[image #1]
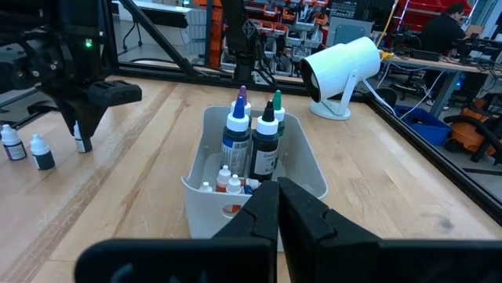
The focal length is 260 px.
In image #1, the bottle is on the left.
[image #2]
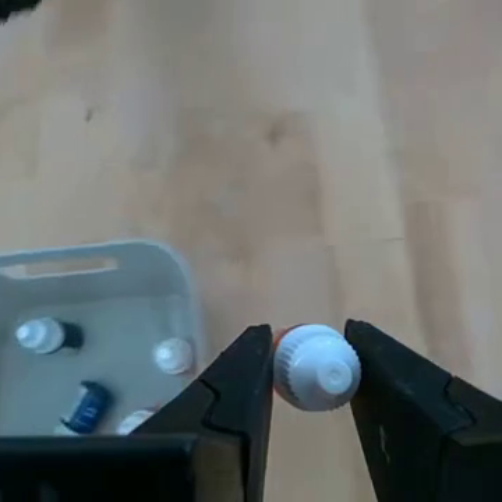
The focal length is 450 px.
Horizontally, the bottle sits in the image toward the left.
